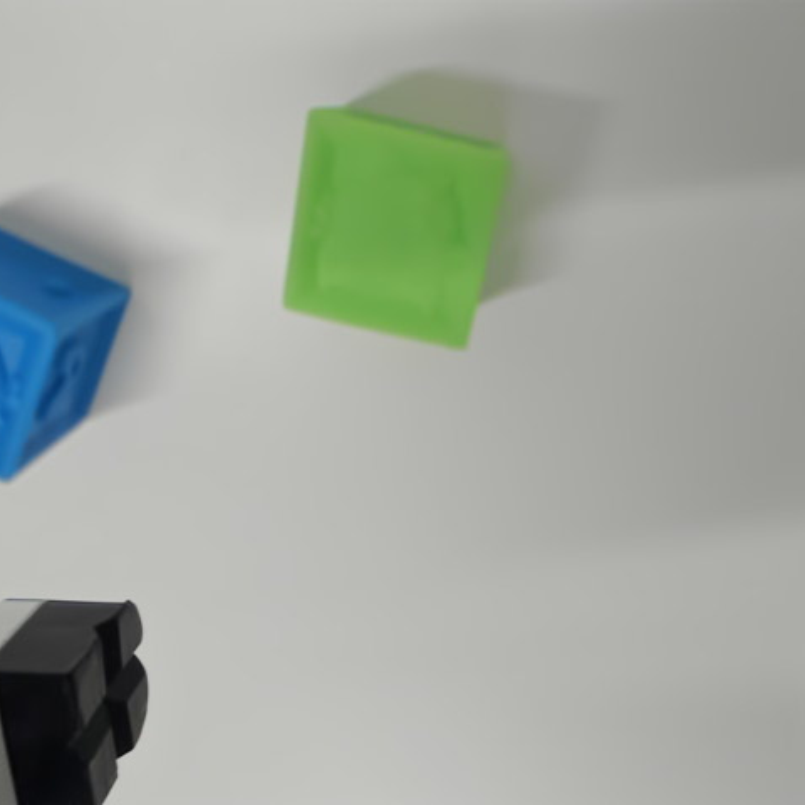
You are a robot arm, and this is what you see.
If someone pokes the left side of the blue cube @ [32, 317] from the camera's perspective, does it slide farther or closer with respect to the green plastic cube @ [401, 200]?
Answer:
closer
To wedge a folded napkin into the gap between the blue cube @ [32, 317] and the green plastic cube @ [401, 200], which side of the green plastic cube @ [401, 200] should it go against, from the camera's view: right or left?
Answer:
left
